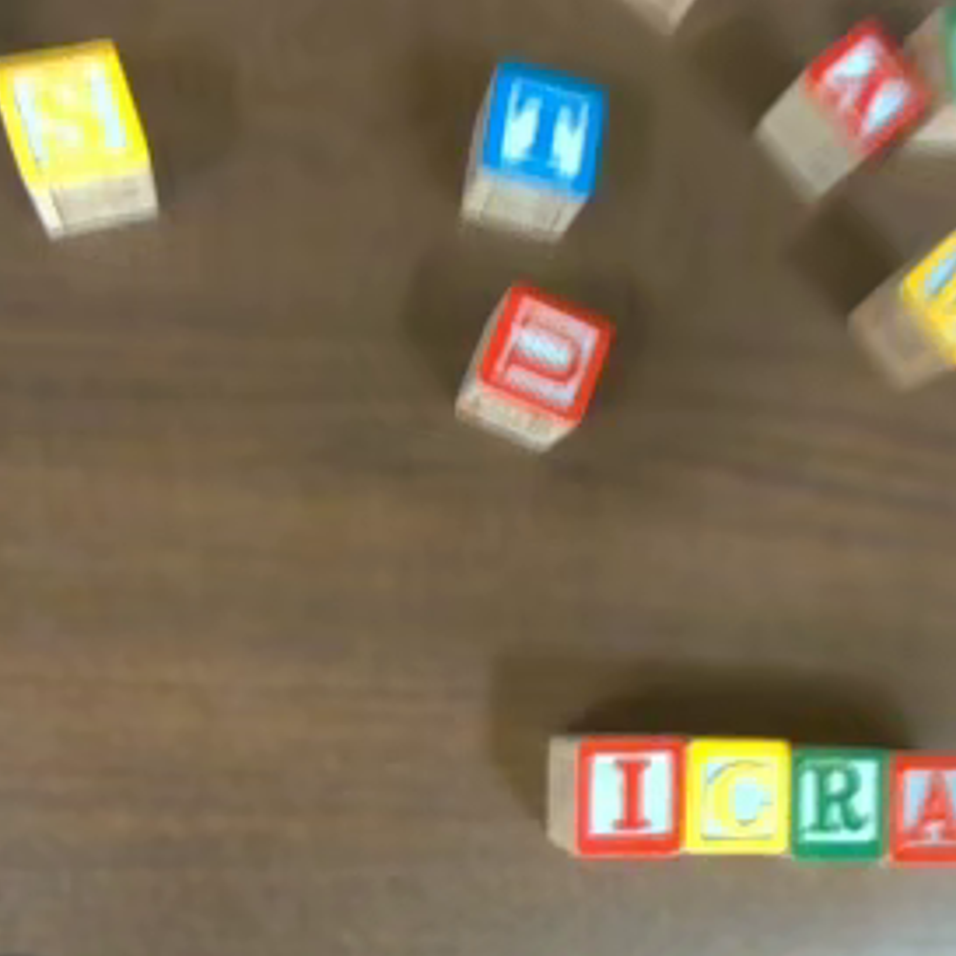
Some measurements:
Does the cube at 541,131 stretch wider than 7 cm? Write 1 for yes and 0 for no. 0
How far is the cube at 541,131 from me, looking through this camera in cm? 30 cm
